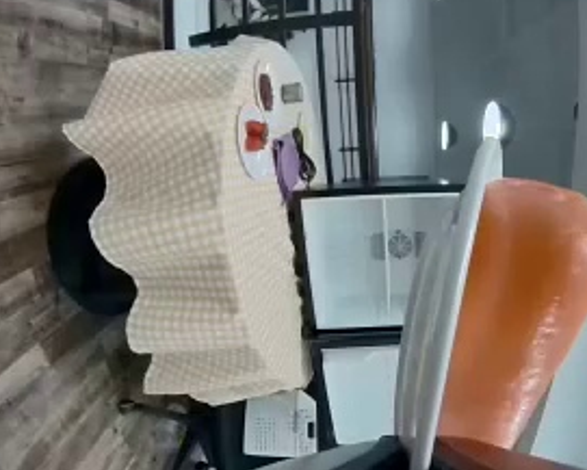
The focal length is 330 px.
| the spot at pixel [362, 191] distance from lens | 779 millimeters |
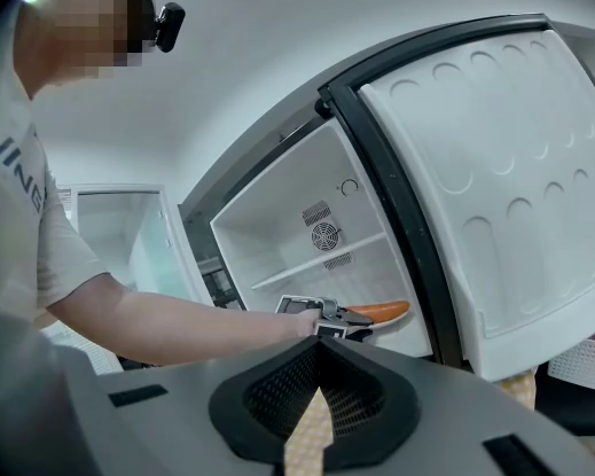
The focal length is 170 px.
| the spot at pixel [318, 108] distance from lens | 209 millimeters |
